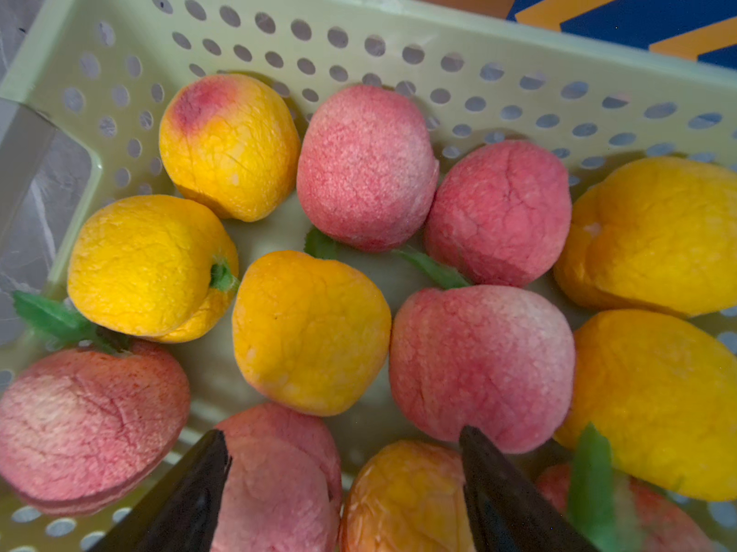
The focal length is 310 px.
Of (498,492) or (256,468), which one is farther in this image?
(256,468)

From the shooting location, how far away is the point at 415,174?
0.124 m

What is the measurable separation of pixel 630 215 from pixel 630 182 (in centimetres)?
1.3

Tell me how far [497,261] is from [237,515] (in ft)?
0.411

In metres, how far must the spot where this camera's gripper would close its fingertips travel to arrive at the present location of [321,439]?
0.031

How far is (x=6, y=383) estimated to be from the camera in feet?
0.354

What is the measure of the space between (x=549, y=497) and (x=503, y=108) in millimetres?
146

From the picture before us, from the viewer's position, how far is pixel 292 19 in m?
0.115

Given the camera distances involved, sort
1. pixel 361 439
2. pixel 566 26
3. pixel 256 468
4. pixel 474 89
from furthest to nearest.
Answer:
1. pixel 566 26
2. pixel 361 439
3. pixel 474 89
4. pixel 256 468

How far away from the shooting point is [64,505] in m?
0.099

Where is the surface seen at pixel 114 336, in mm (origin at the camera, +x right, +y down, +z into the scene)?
(-102, 23, 117)

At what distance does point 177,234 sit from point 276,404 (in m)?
0.075

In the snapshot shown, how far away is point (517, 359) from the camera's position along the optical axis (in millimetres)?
104

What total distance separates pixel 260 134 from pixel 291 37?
1.48 inches

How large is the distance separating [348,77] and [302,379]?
0.117 meters

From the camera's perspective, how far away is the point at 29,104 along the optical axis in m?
0.096

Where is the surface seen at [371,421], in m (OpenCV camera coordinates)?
(0.000, 0.066, 0.153)

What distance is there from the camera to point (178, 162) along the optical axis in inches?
4.86

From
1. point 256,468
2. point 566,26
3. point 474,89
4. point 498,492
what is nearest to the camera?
point 498,492

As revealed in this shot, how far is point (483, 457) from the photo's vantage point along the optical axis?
8.4cm

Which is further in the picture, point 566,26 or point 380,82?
point 566,26

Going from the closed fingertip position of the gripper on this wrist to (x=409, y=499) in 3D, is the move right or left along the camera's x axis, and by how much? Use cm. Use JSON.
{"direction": "right", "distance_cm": 2.1}

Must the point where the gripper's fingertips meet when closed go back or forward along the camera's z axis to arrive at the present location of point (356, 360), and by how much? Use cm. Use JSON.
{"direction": "forward", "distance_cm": 1.9}

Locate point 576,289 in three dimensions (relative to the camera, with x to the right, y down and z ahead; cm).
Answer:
(9.0, 0.5, 14.4)

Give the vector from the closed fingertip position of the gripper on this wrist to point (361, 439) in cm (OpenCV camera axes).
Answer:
(0.4, 2.5, 5.6)

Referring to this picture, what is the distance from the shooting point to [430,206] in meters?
0.142
